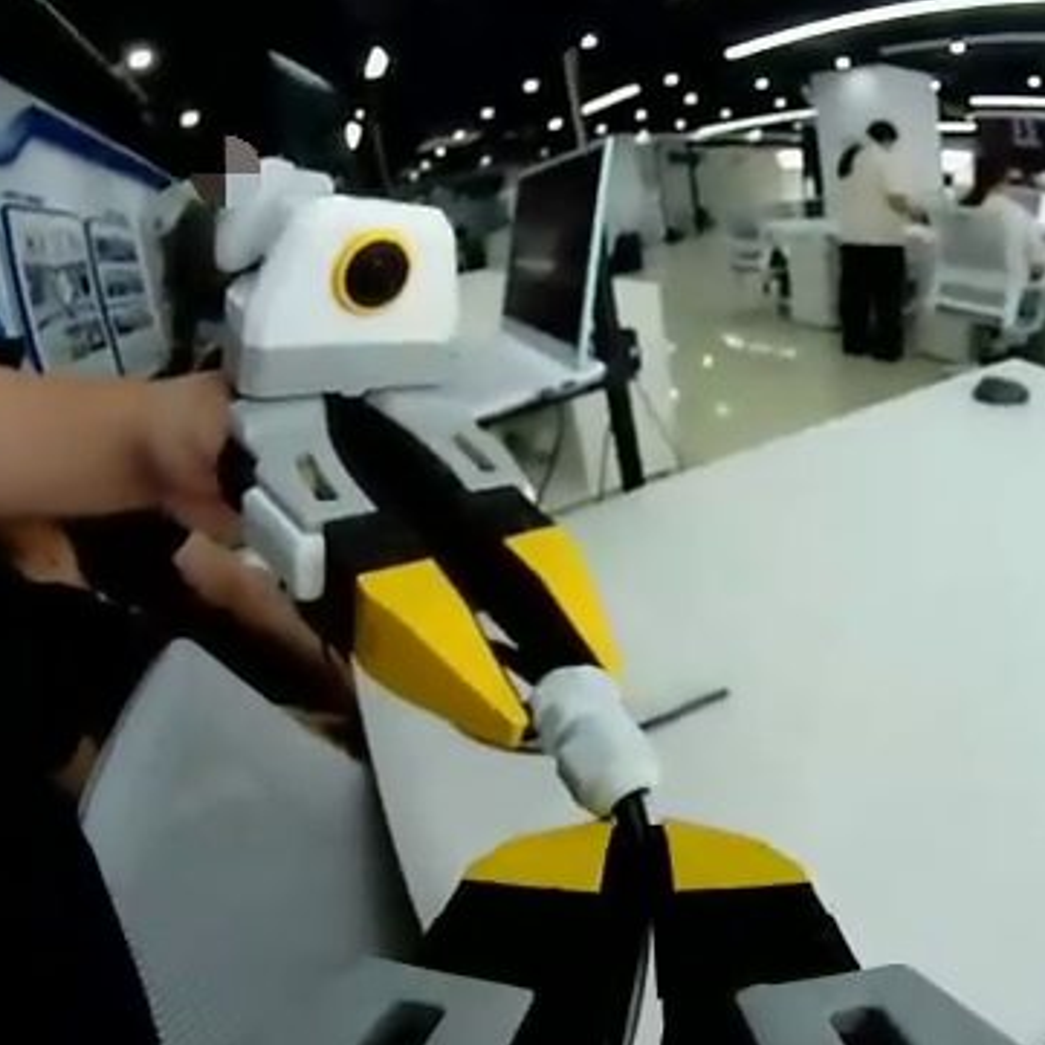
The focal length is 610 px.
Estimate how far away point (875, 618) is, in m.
0.458
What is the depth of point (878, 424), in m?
0.777
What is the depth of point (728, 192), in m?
4.932
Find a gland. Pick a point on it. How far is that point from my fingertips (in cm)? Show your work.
Where the fingertips would meet: at (633, 807), depth ≈ 12.5 cm
Gland: at (589, 733), depth ≈ 11.6 cm
Ahead = object depth − fingertip depth = 11.6 − 12.5 = -0.9 cm
Right of the fingertips ≈ -0.9 cm
Down from the fingertips ≈ -2.1 cm
Distance = √(ahead² + right² + down²) = √((-0.9)² + (-0.9)² + (-2.1)²) = 2.5 cm
